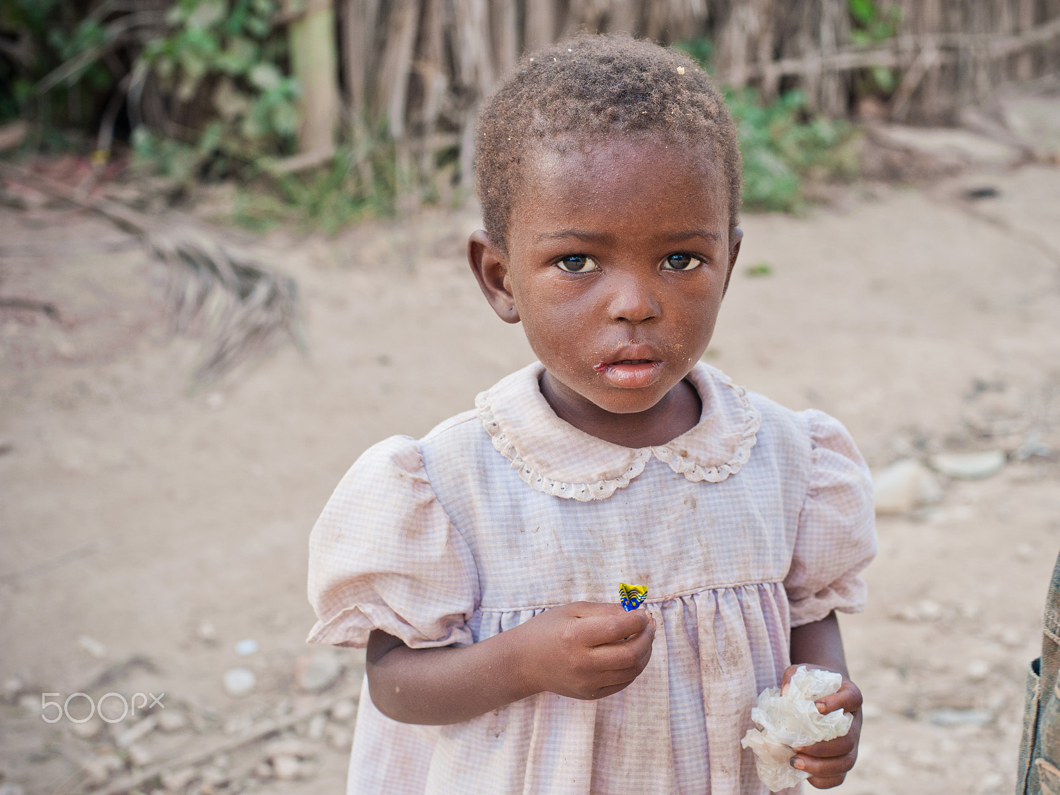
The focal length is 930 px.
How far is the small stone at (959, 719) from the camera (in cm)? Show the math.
Opposite edges: (926, 718), (993, 718)
True span ≈ 16.8 cm
Span in the image = 993 - 926 = 67 px
Depth = focal length · true span / span in the image = 930 · 16.8 / 67 = 233.2 cm
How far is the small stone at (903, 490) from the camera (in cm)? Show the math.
Opposite edges: (873, 489), (941, 489)
True span ≈ 24.2 cm
Span in the image = 941 - 873 = 68 px
Depth = focal length · true span / span in the image = 930 · 24.2 / 68 = 331.0 cm
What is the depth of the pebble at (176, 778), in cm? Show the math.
Opposite edges: (160, 781), (197, 772)
True span ≈ 8.9 cm
Span in the image = √((197 - 160)² + (781 - 772)²) = 38 px
Depth = focal length · true span / span in the image = 930 · 8.9 / 38 = 217.8 cm
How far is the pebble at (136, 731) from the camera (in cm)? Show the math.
Opposite edges: (117, 744), (156, 720)
True span ≈ 11.4 cm
Span in the image = √((156 - 117)² + (744 - 720)²) = 46 px
Depth = focal length · true span / span in the image = 930 · 11.4 / 46 = 230.5 cm
